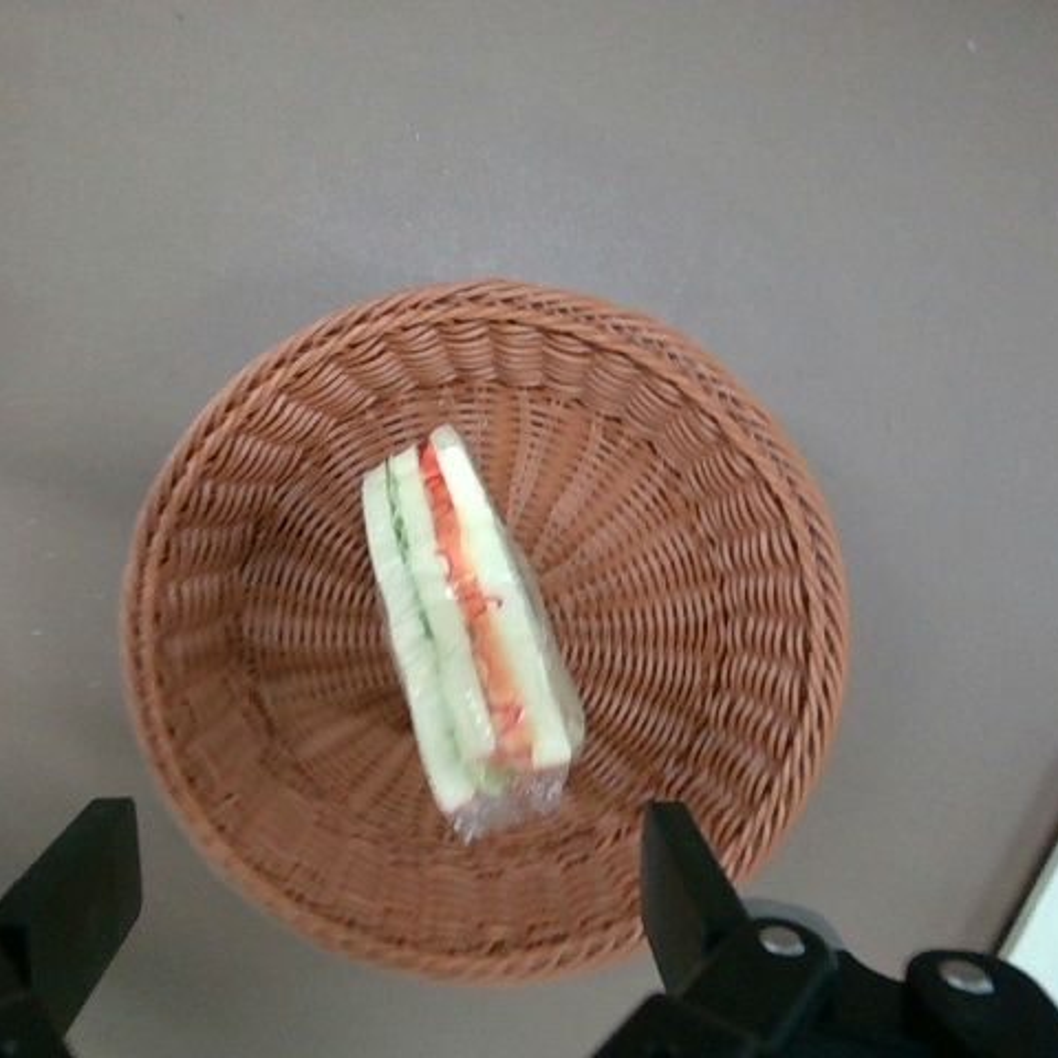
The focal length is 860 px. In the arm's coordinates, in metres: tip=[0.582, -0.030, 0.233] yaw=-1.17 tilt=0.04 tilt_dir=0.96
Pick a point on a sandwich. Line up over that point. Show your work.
Sandwich: at (466, 629)
Where the gripper would land: (431, 643)
Offset right in the picture ~ 0.012 m
Offset up in the picture ~ 0.006 m
Picture right, in the arm's axes = (cos(yaw), sin(yaw)) = (cos(-1.17), sin(-1.17)) = (0.390, -0.921)
Picture up, in the arm's axes = (-sin(yaw), cos(yaw)) = (0.921, 0.390)
Move = offset right * picture right + offset up * picture up = 0.012 * (0.390, -0.921) + 0.006 * (0.921, 0.390) = (0.010, -0.009) m
Goal = tip + move = (0.582, -0.030) + (0.010, -0.009) = (0.592, -0.039) m
Distance to move = sqrt(0.010**2 + (-0.009)**2) = 0.013 m
Lined up to begin with (within 0.02 m)? 0.013 < 0.02, so yes
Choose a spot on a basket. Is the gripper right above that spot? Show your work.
Basket: at (697, 463)
Where the gripper would land: (431, 643)
Offset right in the picture ~ 0.108 m
Offset up in the picture ~ 0.058 m
Picture right, in the arm's axes = (cos(yaw), sin(yaw)) = (cos(-1.17), sin(-1.17)) = (0.390, -0.921)
Picture up, in the arm's axes = (-sin(yaw), cos(yaw)) = (0.921, 0.390)
Move = offset right * picture right + offset up * picture up = 0.108 * (0.390, -0.921) + 0.058 * (0.921, 0.390) = (0.096, -0.077) m
Goal = tip + move = (0.582, -0.030) + (0.096, -0.077) = (0.678, -0.107) m
Distance to move = sqrt(0.096**2 + (-0.077)**2) = 0.123 m
Lined up (within 0.02 m)? 0.123 >= 0.02, so no
